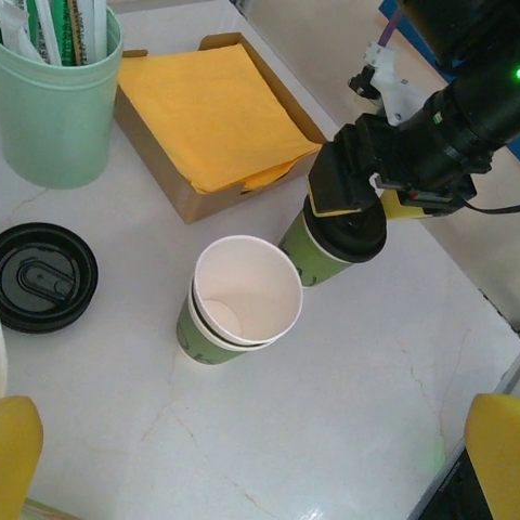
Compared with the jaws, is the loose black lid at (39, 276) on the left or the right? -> Easy: left.
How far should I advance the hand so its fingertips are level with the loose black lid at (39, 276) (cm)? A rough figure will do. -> Around 25 centimetres forward.
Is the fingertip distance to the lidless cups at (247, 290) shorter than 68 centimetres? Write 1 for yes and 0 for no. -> 1
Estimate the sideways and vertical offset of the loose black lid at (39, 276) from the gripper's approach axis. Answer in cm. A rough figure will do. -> Go 18 centimetres left and 10 centimetres down.
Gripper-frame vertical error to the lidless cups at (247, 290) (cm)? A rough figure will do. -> The gripper should go 12 centimetres down.
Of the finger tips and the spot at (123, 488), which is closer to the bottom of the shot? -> The spot at (123, 488) is closer to the bottom edge than the finger tips.
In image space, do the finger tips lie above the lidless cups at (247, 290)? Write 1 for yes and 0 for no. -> 0.
